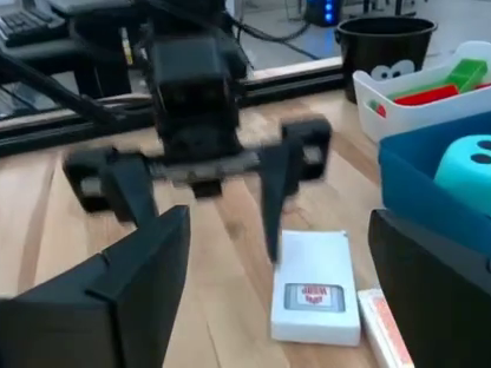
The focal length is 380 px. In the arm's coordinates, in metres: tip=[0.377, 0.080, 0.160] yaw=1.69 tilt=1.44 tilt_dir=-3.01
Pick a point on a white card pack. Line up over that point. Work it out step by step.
White card pack: pixel (315, 289)
Where the gripper would land: below the image
Gap right in the image ≈ 0.027 m
Gap up in the image ≈ 0.116 m
Image right, in the arm's axes = (cos(yaw), sin(yaw)) = (cos(1.69), sin(1.69)) = (-0.119, 0.993)
Image up, in the arm's axes = (-sin(yaw), cos(yaw)) = (-0.993, -0.119)
Move = gap right × image right + gap up × image up = 0.027 × (-0.119, 0.993) + 0.116 × (-0.993, -0.119) = (-0.118, 0.013) m
New position = tip + move = (0.377, 0.080) + (-0.118, 0.013) = (0.259, 0.093) m
Length of the move = √((-0.118)² + 0.013²) = 0.119 m
Already lined up (within 0.02 m)? 0.119 ≥ 0.02, so no
